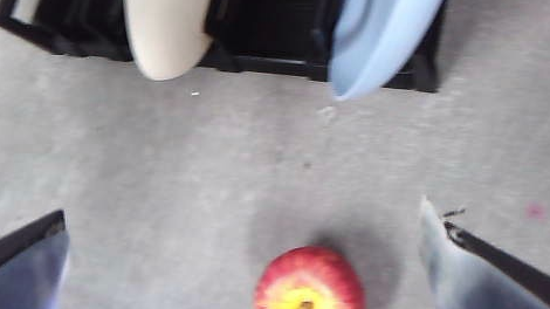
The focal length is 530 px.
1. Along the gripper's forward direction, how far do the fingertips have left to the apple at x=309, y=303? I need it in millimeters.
149 millimeters
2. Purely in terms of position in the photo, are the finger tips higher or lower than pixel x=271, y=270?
higher
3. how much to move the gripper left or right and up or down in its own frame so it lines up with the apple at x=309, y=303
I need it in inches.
right 1.5 inches / down 5.9 inches
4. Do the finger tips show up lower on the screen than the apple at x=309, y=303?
no
